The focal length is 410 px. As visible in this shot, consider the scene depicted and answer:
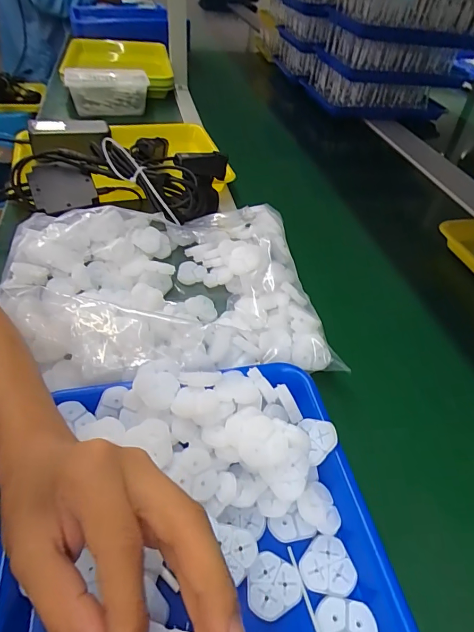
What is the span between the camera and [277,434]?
11.93 inches

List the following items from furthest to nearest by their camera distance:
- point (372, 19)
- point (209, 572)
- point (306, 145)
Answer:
point (306, 145), point (372, 19), point (209, 572)

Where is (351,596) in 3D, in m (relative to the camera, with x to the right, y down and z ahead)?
(0.076, 0.187, 0.271)

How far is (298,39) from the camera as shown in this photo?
3.827 ft

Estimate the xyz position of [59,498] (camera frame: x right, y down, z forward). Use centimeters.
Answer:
(-7.7, 7.9, 17.7)

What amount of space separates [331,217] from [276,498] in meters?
1.059

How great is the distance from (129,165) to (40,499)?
1.520 feet

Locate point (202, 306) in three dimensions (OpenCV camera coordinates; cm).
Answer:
(-3.9, -1.0, 45.9)

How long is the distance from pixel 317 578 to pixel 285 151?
1.027 m

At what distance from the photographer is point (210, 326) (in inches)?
16.88

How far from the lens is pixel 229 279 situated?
1.607 ft

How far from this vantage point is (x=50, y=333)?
372 millimetres

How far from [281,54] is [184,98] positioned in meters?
0.464

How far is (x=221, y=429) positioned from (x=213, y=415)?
0.012m

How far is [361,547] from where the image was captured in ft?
0.960

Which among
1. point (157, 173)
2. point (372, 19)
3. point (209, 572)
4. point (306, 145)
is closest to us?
point (209, 572)

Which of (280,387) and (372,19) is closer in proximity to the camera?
(280,387)

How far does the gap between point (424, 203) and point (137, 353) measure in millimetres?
1026

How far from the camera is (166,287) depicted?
0.484 meters

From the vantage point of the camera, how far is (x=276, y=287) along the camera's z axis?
469 millimetres

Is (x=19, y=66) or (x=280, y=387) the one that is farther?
(x=19, y=66)

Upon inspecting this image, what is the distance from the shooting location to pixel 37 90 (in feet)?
5.321

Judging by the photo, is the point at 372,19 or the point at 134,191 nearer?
the point at 134,191
